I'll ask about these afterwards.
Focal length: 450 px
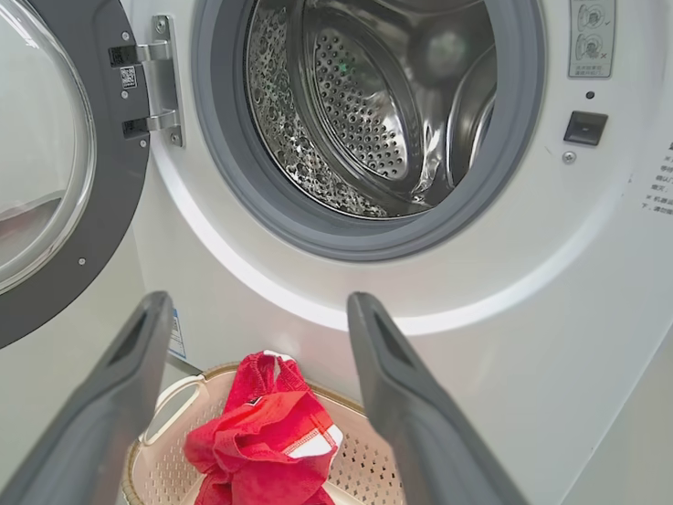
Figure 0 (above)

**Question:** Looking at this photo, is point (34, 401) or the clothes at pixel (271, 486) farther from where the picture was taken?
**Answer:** Point (34, 401)

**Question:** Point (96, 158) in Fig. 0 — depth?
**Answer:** Roughly 41.1 centimetres

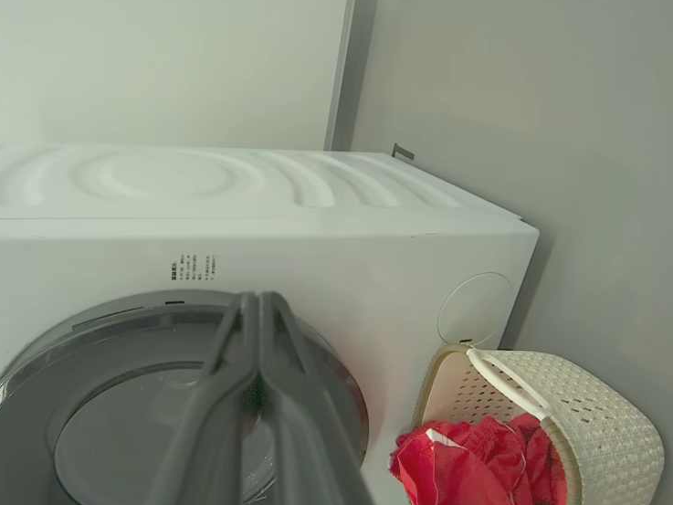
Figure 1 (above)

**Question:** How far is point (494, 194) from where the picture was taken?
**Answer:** Roughly 70.5 centimetres

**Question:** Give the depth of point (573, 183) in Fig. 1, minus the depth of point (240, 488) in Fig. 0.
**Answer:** 21.6 centimetres

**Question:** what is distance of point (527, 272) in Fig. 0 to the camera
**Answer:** Roughly 39.0 centimetres

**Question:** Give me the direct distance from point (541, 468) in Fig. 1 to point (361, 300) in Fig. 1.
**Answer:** Roughly 25.8 centimetres

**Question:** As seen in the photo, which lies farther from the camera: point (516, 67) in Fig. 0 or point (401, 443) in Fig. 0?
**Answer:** Point (516, 67) in Fig. 0

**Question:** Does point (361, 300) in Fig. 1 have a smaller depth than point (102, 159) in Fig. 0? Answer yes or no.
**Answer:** No

